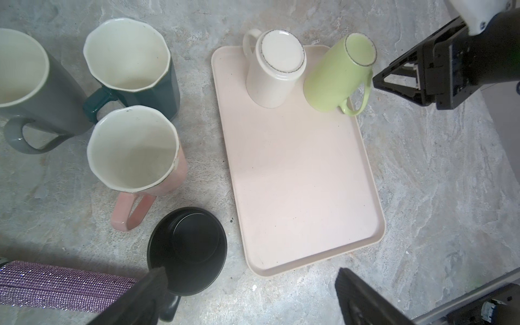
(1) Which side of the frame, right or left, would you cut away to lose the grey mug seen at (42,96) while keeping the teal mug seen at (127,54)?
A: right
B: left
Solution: B
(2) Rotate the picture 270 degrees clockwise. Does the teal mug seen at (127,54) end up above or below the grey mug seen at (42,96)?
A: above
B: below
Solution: A
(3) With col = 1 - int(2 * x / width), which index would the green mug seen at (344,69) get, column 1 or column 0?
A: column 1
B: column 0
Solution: B
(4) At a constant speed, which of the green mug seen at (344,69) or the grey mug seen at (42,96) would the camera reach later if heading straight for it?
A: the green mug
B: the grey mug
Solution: A
